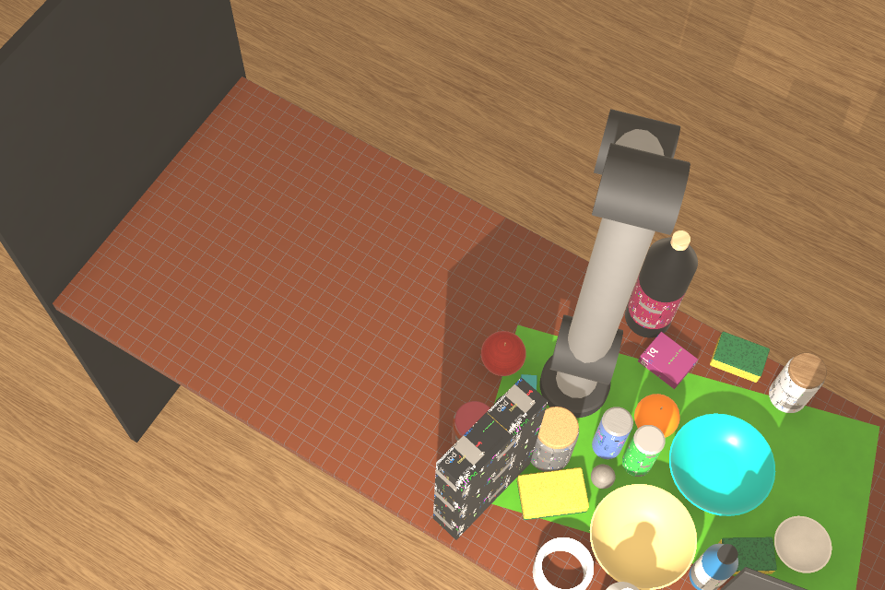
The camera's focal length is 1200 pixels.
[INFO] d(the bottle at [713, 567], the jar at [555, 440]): 0.32 m.
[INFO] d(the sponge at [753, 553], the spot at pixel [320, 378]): 0.82 m.
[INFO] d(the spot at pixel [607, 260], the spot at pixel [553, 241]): 1.56 m.
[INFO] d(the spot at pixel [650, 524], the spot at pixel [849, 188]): 1.61 m.
